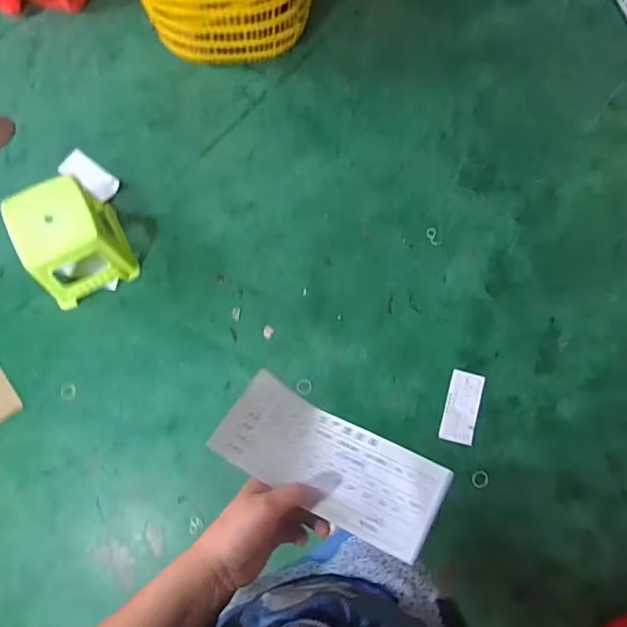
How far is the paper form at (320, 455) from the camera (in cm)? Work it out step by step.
Edges: (230, 410), (434, 521)
Real size: about 21.4 cm
Apparent size = sqrt((434 - 230)^2 + (521 - 410)^2) = 232 px
Focal length: about 490 px
Depth = focal length * real size / apparent size = 490 * 21.4 / 232 = 45.2 cm
